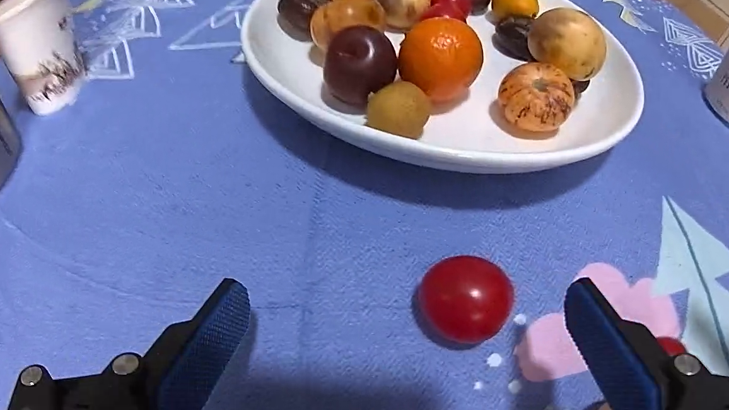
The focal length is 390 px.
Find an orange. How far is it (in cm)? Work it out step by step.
Location: (441, 51)
Endpoints: (408, 32), (473, 80)
Size in pixels = sqrt((473 - 408)^2 + (80 - 32)^2) = 81 px
Physical size ≈ 4.1 cm
Distance from the camera = focal length * physical size / size in pixels = 390 * 4.1 / 81 = 19.7 cm
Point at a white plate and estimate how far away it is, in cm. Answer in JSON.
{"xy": [469, 137], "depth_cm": 19.6}
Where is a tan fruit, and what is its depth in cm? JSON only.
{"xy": [564, 37], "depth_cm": 18.4}
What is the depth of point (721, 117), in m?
0.28
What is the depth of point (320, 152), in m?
0.19
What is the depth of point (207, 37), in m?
0.25
